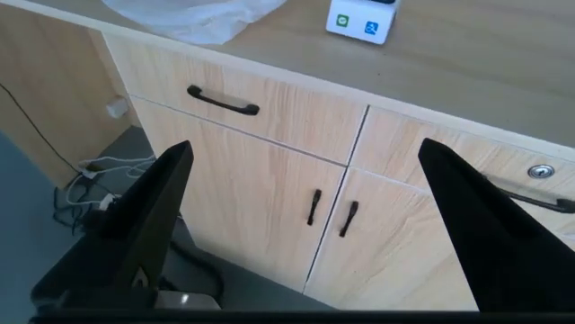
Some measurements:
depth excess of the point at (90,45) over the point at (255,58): 82cm
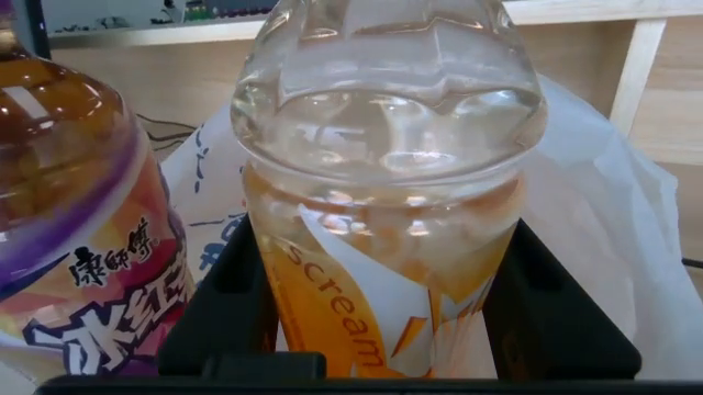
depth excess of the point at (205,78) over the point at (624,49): 26cm
